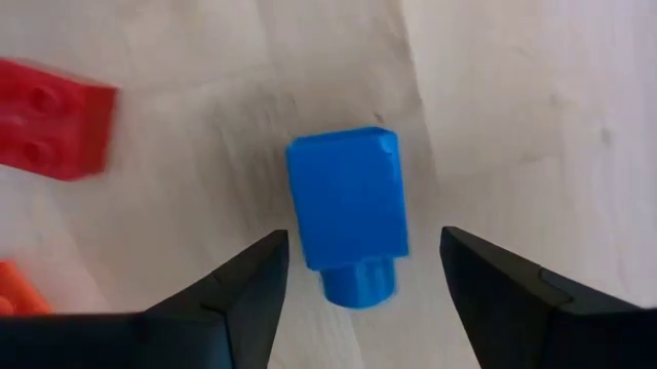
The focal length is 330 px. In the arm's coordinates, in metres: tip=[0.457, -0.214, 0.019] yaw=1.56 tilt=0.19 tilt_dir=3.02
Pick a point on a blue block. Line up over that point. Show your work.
Blue block: pixel (347, 213)
Going straight down, the gripper lands at: (362, 242)
Error right in the picture ≈ -0.006 m
Error up in the picture ≈ 0.013 m
Picture right, in the arm's axes = (cos(yaw), sin(yaw)) = (cos(1.56), sin(1.56)) = (0.011, 1.000)
Picture up, in the arm's axes = (-sin(yaw), cos(yaw)) = (-1.000, 0.011)
Move = error right × picture right + error up × picture up = -0.006 × (0.011, 1.000) + 0.013 × (-1.000, 0.011) = (-0.013, -0.006) m
New position = tip + move = (0.457, -0.214) + (-0.013, -0.006) = (0.444, -0.220) m
Distance to move = √((-0.013)² + (-0.006)²) = 0.014 m
Lined up to begin with (within 0.02 m)? 0.014 < 0.02, so yes
